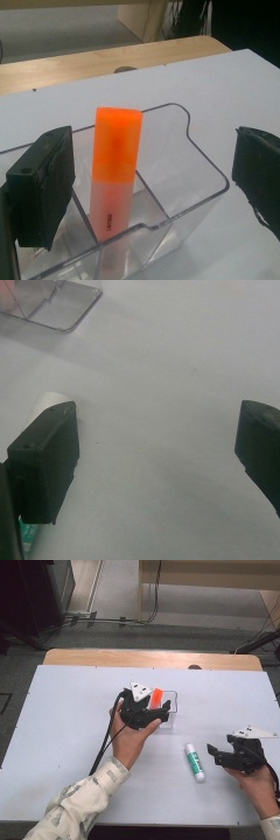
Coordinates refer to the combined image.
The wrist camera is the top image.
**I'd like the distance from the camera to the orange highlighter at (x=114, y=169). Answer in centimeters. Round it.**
About 13 centimeters

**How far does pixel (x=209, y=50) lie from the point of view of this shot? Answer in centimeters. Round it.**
About 51 centimeters

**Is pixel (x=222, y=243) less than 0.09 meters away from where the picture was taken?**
Nope

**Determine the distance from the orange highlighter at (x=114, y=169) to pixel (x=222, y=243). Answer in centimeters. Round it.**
About 13 centimeters

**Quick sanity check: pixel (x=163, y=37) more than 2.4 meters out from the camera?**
Nope

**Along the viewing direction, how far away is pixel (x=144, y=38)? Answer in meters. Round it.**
About 1.87 meters

